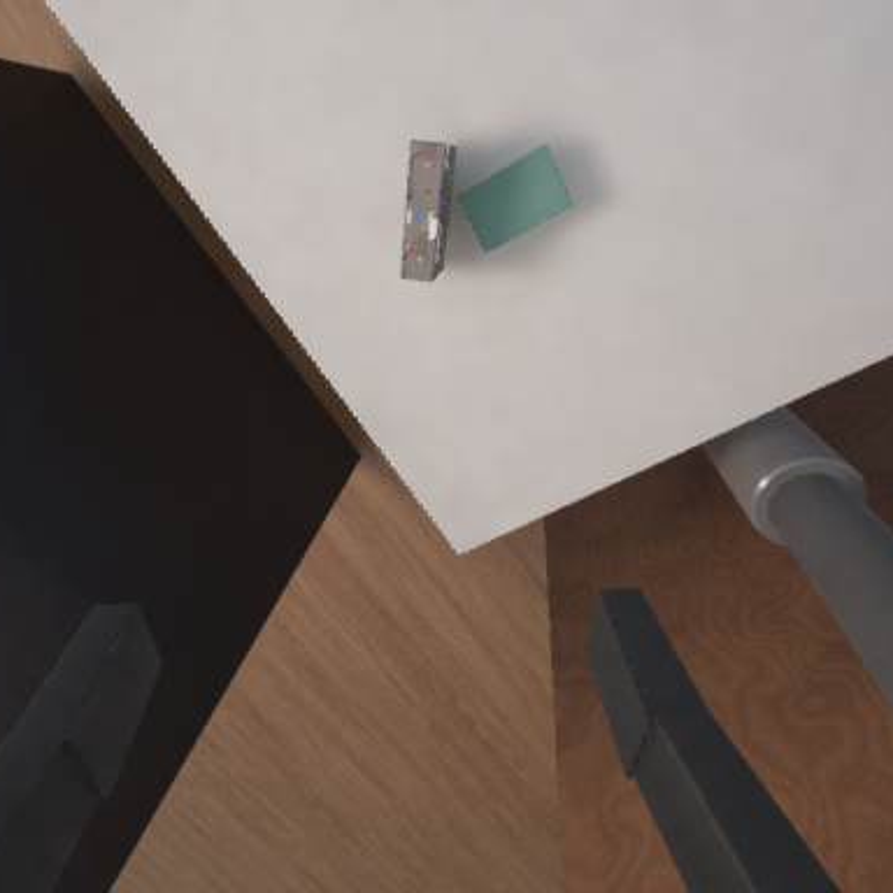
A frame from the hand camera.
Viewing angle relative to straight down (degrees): 26
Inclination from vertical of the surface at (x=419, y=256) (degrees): 89
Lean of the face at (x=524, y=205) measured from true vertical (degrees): 90
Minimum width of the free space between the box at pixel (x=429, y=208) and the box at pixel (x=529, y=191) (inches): 0.3
